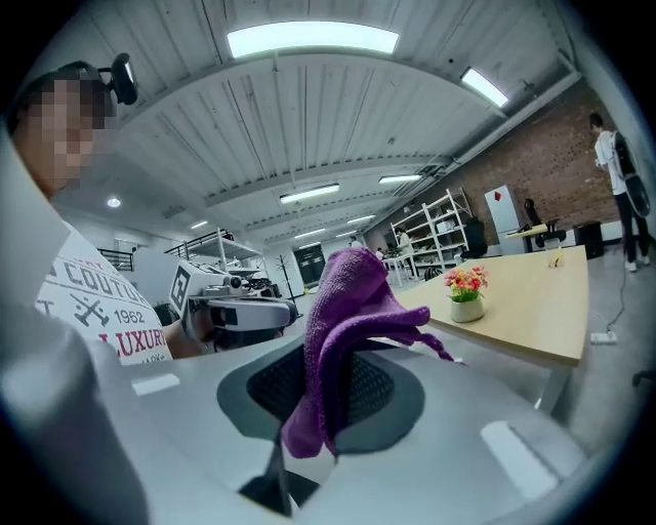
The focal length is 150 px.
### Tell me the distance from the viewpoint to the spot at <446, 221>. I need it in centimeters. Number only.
346

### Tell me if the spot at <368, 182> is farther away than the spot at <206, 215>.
yes

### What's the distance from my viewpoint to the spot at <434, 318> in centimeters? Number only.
59

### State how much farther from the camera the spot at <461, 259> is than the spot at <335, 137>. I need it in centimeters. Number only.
77

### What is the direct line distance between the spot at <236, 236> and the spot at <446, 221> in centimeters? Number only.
577

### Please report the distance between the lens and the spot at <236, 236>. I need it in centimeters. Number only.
402

